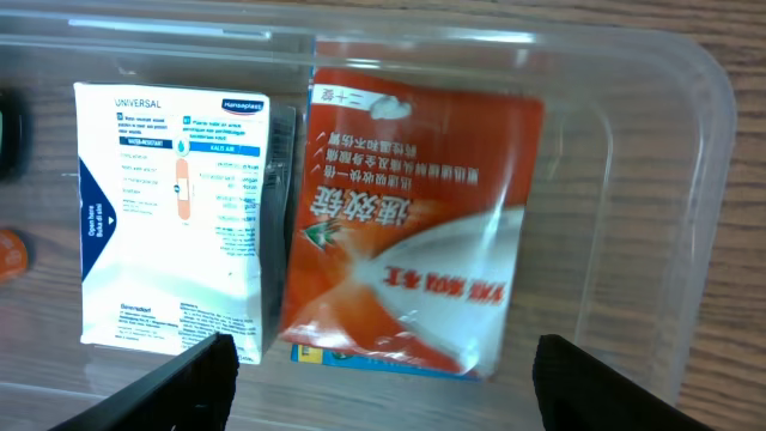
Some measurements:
**will need to grip the red packet at 421,151, how wide is it
Answer in a sentence.**
The estimated width of the red packet at 421,151 is 2.7 inches.

**which of the red packet at 421,151 and the container at 631,85 does the camera see from farther away
Answer in a sentence.**
Comparing how far the red packet at 421,151 and the container at 631,85 are from the camera, the farther is the container.

**I want to know how far the container at 631,85 is from the red packet at 421,151. Answer in a sentence.**
The container at 631,85 and the red packet at 421,151 sit about 4.6 inches from each other.

